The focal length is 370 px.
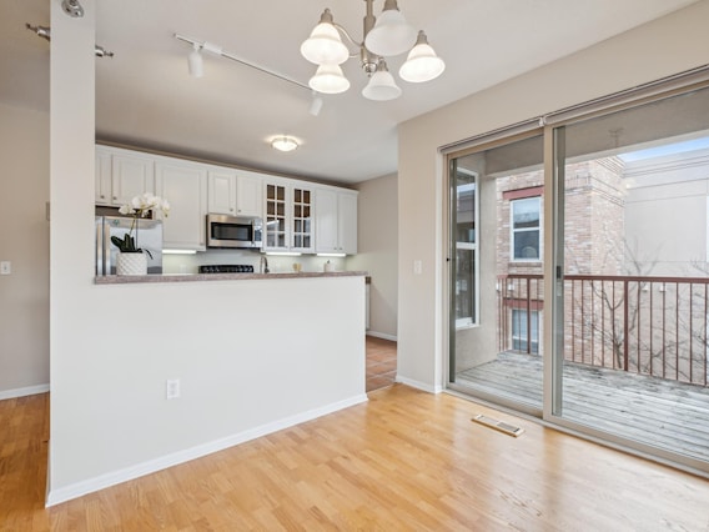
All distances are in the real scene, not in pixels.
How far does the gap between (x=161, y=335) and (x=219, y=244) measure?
2713mm

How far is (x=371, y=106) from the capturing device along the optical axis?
10.9 feet

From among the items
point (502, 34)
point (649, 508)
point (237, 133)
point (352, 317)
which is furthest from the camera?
point (237, 133)

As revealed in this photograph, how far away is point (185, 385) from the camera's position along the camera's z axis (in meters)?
2.24

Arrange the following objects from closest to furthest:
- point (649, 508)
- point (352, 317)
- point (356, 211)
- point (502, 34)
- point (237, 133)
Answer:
point (649, 508), point (502, 34), point (352, 317), point (237, 133), point (356, 211)

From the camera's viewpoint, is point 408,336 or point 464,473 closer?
point 464,473

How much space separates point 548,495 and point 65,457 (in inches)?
95.9

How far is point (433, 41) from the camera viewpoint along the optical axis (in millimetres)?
2356

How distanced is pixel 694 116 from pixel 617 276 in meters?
1.01

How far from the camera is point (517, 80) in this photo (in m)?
2.77

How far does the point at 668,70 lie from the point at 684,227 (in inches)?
35.4

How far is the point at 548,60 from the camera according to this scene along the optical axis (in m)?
2.55

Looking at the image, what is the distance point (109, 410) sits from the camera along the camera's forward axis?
1.99m

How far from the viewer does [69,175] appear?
187 cm

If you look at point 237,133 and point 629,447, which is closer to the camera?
point 629,447

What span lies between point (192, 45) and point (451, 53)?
1668 mm

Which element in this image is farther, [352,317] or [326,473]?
[352,317]

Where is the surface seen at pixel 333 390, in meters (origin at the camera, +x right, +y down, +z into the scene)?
(-0.17, 1.00, 3.00)

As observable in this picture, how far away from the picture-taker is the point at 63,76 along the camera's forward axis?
186 centimetres

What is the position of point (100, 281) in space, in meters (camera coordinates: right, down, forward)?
(-1.31, 0.08, 1.93)

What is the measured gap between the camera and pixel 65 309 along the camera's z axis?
73.1 inches

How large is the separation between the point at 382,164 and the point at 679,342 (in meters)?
3.85

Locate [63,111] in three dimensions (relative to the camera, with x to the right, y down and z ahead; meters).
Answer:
(-1.45, -0.77, 1.86)
